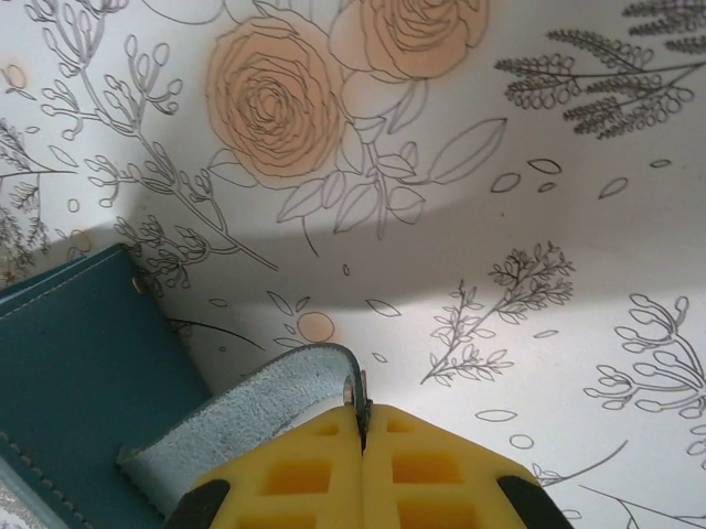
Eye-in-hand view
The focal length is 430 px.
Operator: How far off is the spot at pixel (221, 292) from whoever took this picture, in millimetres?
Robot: 141 millimetres.
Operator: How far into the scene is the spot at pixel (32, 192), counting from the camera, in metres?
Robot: 0.15 metres.
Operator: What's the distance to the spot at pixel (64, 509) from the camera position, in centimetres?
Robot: 9 centimetres.
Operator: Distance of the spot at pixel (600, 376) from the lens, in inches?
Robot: 4 inches.
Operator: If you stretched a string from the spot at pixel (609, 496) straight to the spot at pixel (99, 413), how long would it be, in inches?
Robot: 6 inches.
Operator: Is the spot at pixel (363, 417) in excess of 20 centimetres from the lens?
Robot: Nope.
